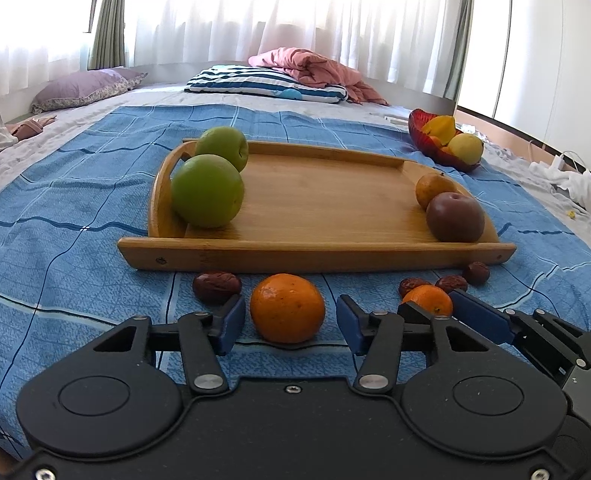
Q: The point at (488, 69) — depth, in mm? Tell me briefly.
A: The point at (488, 69) has a depth from the camera of 1133 millimeters.
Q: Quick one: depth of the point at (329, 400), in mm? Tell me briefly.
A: The point at (329, 400) appears at a camera distance of 56 millimeters.
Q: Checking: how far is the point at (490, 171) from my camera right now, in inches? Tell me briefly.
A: The z-distance from the camera to the point at (490, 171) is 23.3 inches.
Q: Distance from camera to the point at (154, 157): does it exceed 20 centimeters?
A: yes
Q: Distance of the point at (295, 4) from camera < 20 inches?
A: no
